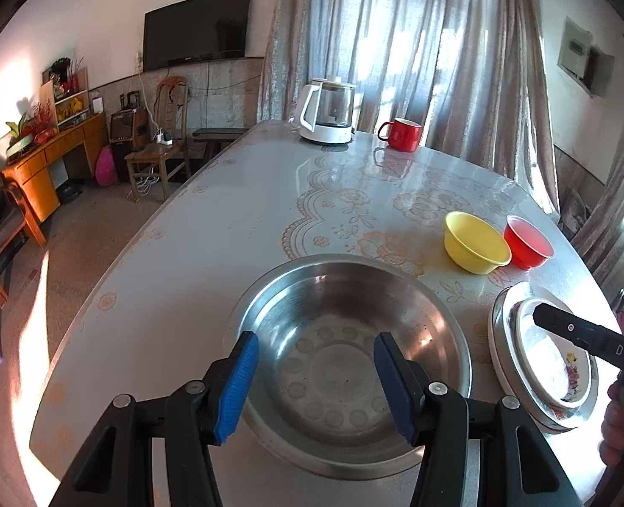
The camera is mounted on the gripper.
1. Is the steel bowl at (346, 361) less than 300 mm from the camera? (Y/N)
Y
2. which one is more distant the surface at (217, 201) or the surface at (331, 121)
It's the surface at (331, 121).
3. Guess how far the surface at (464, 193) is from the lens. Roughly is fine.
The camera is 532 mm from the surface at (464, 193).
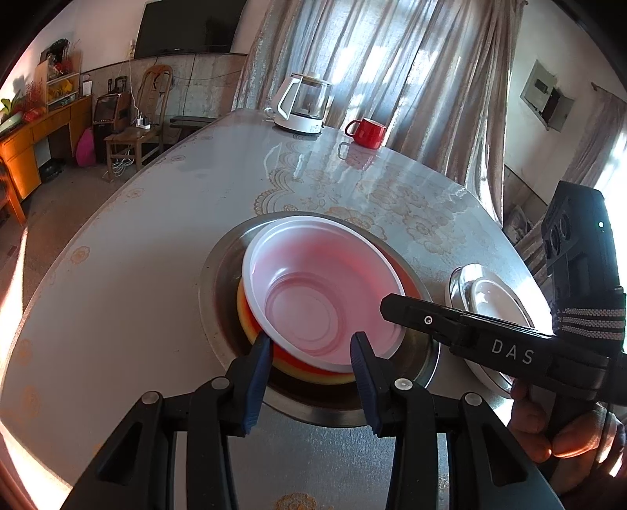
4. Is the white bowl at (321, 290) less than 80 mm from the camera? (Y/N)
N
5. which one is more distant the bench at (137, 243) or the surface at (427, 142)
It's the surface at (427, 142).
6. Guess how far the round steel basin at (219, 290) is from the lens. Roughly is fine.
The camera is 138 mm from the round steel basin at (219, 290).
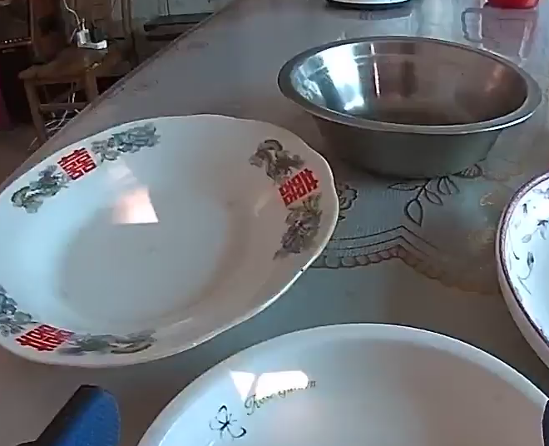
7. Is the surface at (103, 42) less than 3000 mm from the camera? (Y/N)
Y
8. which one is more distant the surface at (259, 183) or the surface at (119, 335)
It's the surface at (259, 183).
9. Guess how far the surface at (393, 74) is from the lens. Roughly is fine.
The camera is 372 mm from the surface at (393, 74).
